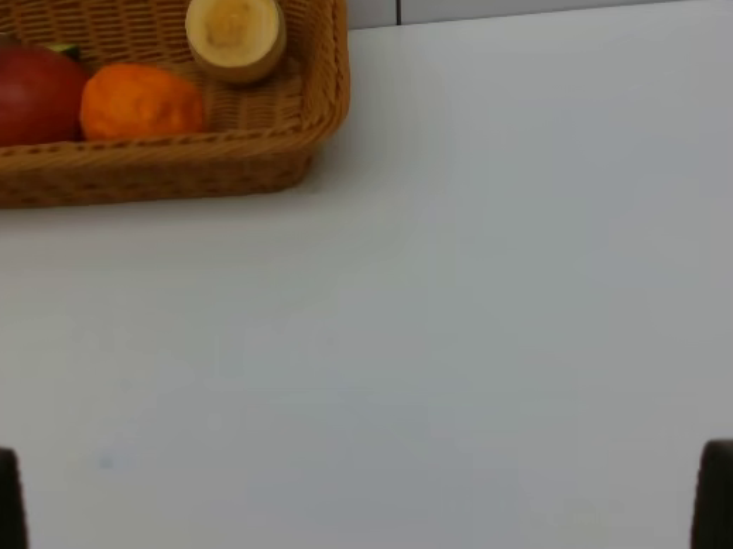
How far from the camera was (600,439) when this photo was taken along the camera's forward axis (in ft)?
1.34

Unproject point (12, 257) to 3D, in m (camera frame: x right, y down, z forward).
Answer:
(-0.214, -0.010, 0.511)

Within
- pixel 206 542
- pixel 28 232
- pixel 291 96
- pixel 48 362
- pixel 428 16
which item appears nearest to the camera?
pixel 206 542

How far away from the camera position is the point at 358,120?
0.58 m

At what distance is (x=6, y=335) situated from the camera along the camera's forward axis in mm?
471

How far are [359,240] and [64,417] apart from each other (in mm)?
190

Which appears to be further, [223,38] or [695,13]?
[695,13]

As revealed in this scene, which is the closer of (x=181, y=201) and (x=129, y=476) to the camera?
(x=129, y=476)

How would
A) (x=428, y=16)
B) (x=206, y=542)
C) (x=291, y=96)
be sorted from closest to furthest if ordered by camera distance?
(x=206, y=542)
(x=291, y=96)
(x=428, y=16)

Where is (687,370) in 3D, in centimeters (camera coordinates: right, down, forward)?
(15.8, 4.8, 43.1)

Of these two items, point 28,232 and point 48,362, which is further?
point 28,232

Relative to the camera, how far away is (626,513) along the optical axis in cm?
38.3

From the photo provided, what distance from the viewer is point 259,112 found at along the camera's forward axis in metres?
0.57

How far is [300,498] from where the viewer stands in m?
0.40

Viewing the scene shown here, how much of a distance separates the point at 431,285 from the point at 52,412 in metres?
0.21

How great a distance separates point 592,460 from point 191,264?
0.809 ft

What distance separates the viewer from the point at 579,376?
1.419 feet

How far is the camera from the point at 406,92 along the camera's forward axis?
1.960 feet

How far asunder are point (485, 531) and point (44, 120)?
0.34 metres

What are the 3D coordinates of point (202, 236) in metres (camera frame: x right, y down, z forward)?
(-0.099, -0.023, 0.513)

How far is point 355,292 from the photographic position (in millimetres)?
477

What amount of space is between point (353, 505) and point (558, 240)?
0.20 metres

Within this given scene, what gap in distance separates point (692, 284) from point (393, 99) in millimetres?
237
